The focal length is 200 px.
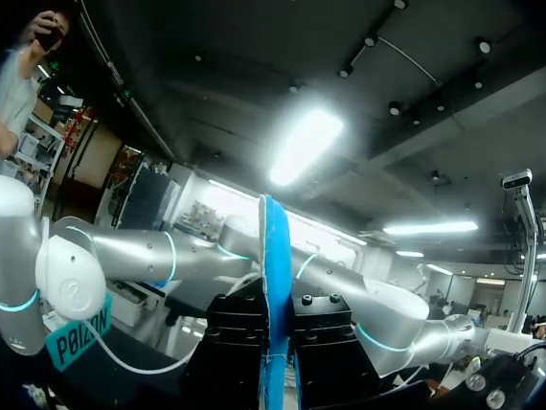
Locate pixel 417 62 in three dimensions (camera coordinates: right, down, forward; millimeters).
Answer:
(1349, -1371, 1179)

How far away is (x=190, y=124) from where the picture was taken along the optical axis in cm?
456.5

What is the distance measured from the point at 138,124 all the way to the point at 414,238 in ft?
26.59

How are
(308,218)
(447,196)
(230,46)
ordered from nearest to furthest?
(230,46) → (447,196) → (308,218)

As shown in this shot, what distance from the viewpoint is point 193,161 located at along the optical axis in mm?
6242

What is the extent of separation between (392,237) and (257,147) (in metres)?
4.84

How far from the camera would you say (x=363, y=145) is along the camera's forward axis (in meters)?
2.80

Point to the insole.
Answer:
(272,258)

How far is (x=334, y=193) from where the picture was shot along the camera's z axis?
5.08m

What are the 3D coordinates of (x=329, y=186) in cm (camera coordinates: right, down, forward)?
(119.6, -40.1, 420.0)

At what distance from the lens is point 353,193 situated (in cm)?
461.9

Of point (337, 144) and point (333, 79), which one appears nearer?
point (333, 79)

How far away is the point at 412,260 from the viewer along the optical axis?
6.22m

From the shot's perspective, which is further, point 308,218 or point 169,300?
point 308,218

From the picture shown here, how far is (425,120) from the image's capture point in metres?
1.62

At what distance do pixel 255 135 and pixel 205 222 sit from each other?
3564mm

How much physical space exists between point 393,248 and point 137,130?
357.87 inches

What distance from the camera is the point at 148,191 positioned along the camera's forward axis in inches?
61.76
